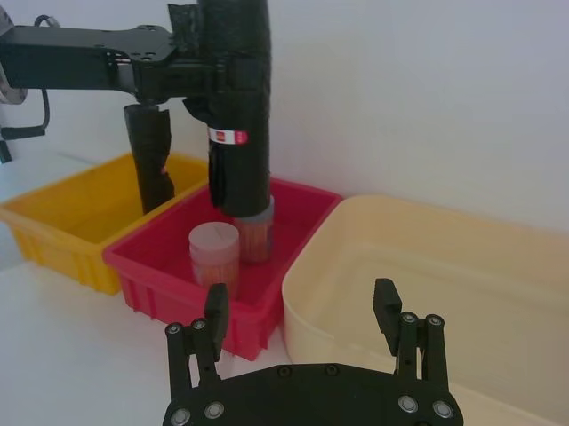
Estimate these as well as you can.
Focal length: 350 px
For this image, determine the depth of the surface at (542, 356). I need it in centimeters.
33 centimetres
For this image, determine the depth of the surface at (332, 326). I need it in centimeters.
36 centimetres
For this image, determine the depth of the surface at (468, 58). I need it in centimeters.
37 centimetres
For this image, determine the depth of the surface at (352, 218). I need it in centimeters.
46 centimetres
For this image, determine the depth of the surface at (220, 328). I need it in centimeters.
15 centimetres
For this image, determine the depth of the surface at (244, 37). I need it in centimeters.
25 centimetres
